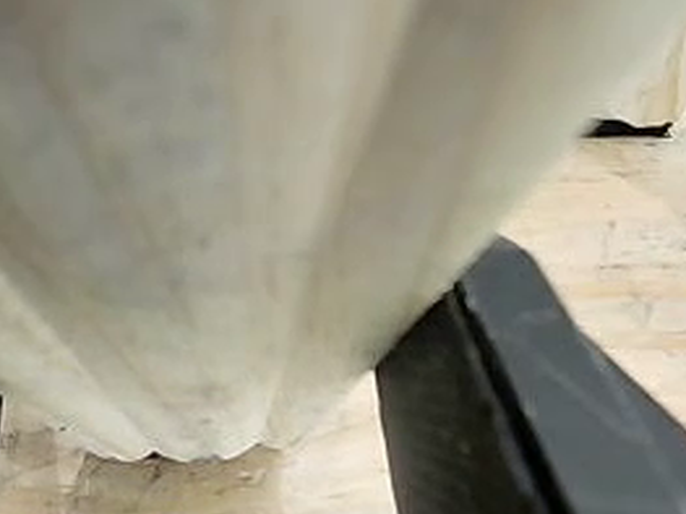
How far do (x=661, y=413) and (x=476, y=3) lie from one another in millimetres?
36

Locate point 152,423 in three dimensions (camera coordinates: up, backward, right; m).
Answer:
(-0.018, -0.087, -0.021)

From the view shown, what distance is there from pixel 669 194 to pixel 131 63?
0.539 feet

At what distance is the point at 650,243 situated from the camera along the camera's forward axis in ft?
0.573

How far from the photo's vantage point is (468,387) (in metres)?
0.068

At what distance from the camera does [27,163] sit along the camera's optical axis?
48 millimetres

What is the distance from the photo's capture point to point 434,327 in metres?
0.074

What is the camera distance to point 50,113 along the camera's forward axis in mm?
45

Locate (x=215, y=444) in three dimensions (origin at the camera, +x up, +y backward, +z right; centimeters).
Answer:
(-2.3, -9.8, -1.6)

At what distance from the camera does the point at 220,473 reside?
0.121 metres

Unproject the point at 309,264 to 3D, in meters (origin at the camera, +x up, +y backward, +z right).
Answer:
(-0.001, -0.063, -0.003)

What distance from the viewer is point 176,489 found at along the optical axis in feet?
0.388

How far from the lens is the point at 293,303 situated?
67 millimetres

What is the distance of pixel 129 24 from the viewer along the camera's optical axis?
4.1 centimetres

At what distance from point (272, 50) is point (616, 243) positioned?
0.141m
